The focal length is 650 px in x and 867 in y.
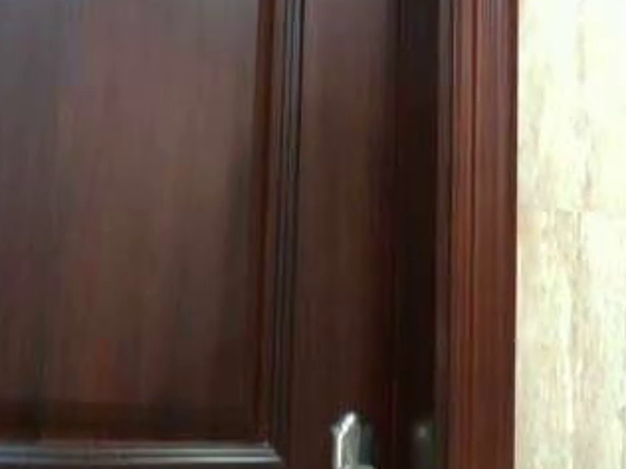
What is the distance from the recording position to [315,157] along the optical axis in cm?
68.9

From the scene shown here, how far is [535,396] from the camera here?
62.0cm

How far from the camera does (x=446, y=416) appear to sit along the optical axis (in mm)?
588

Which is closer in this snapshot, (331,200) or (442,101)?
(442,101)

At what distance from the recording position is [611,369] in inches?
25.53

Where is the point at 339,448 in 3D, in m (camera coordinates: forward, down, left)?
(0.653, 0.165, -0.029)

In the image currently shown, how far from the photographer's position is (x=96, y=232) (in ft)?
2.03

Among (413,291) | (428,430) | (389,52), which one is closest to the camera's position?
(428,430)

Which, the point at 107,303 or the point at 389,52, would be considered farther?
the point at 389,52

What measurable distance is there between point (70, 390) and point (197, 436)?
4.67 inches

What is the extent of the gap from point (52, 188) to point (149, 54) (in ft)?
0.44

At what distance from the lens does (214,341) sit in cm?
63.8

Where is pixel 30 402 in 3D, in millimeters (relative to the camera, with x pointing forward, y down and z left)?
(586, 113, 250)

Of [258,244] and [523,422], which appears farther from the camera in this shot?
[258,244]

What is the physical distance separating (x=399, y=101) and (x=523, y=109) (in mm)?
134

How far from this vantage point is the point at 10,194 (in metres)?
0.60

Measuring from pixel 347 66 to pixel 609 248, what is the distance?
1.035 ft

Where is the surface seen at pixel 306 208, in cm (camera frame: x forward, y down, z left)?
(67.9, -2.0, 0.5)

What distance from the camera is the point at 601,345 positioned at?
0.65 metres

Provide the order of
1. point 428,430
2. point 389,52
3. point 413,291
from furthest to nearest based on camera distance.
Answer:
point 389,52, point 413,291, point 428,430

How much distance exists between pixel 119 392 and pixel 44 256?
0.11m

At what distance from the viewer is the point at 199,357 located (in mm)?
632

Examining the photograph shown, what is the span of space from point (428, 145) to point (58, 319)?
1.225 feet
